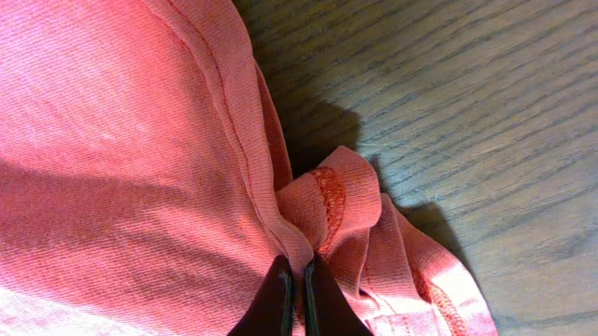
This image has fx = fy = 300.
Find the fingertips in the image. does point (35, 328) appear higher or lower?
lower
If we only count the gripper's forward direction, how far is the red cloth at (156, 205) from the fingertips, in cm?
1.5
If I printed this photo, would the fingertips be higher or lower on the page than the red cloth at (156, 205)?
lower
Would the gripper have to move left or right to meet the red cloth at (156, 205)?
left
